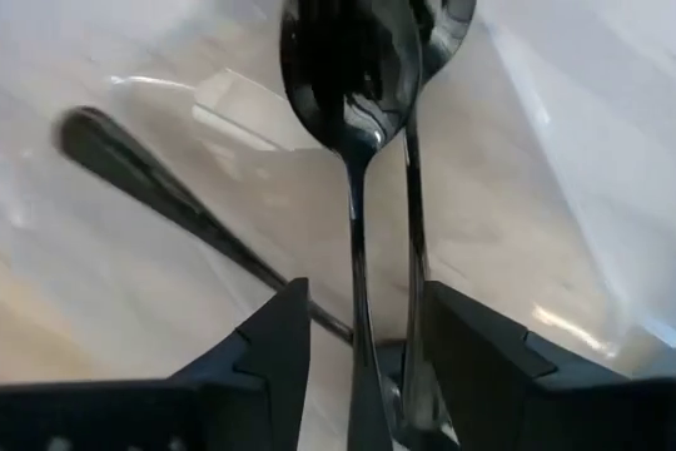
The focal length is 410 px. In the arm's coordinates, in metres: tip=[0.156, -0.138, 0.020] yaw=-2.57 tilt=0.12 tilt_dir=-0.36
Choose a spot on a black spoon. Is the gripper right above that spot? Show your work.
Black spoon: at (349, 51)
Where the gripper would land: (376, 256)
Gap right in the image ≈ -0.009 m
Gap up in the image ≈ 0.062 m
Image right, in the arm's axes = (cos(yaw), sin(yaw)) = (cos(-2.57), sin(-2.57)) = (-0.841, -0.541)
Image up, in the arm's axes = (-sin(yaw), cos(yaw)) = (0.541, -0.841)
Move = gap right × image right + gap up × image up = -0.009 × (-0.841, -0.541) + 0.062 × (0.541, -0.841) = (0.041, -0.047) m
New position = tip + move = (0.156, -0.138) + (0.041, -0.047) = (0.197, -0.185) m
Distance to move = √(0.041² + (-0.047)²) = 0.062 m
Lined up (within 0.02 m)? 0.062 ≥ 0.02, so no
